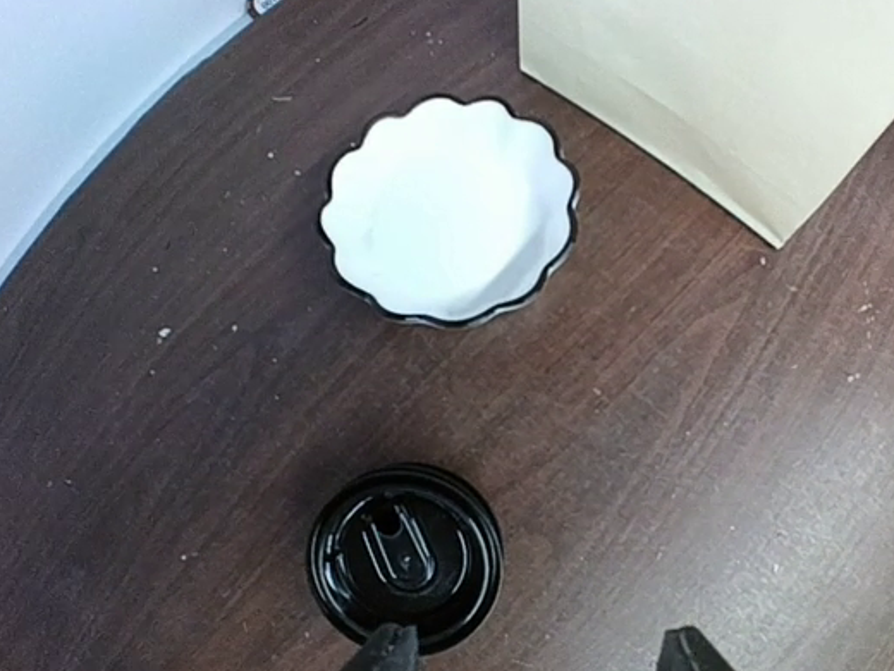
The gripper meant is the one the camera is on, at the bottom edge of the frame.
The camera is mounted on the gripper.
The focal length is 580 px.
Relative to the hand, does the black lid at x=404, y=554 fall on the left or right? left
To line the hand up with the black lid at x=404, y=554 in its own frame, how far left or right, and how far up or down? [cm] 6.3 left, then 10.7 down
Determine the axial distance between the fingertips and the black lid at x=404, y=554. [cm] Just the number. 13.5
